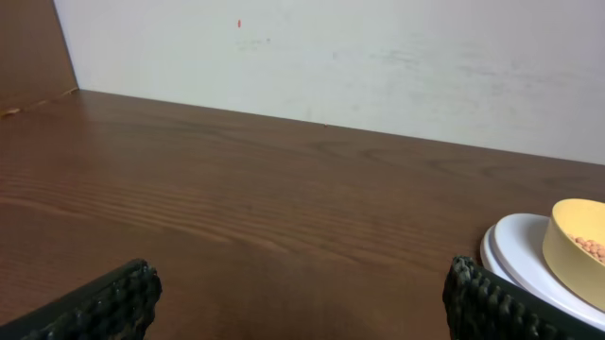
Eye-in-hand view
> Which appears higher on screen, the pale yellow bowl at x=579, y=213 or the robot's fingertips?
the pale yellow bowl at x=579, y=213
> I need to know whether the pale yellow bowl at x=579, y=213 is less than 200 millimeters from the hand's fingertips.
no
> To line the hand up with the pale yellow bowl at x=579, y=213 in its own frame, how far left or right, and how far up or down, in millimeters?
281 millimeters right and 105 millimeters down
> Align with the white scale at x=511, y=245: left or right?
right
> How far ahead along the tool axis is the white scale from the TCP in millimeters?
175 millimeters
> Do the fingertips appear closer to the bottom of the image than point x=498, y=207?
yes
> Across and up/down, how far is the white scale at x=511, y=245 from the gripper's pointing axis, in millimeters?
211 millimeters right and 133 millimeters down
